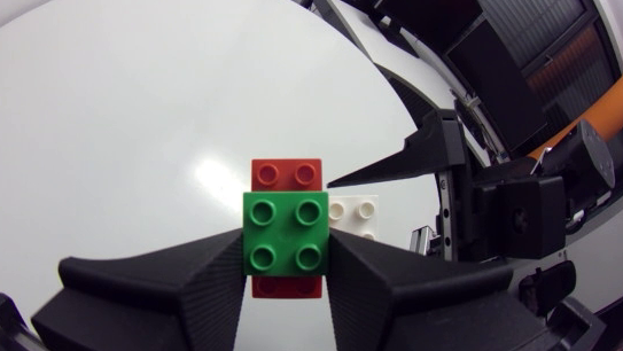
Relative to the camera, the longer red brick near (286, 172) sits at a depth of 0.11 m.
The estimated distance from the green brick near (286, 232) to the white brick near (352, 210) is 0.05 m.
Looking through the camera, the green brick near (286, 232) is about 0.10 m away.
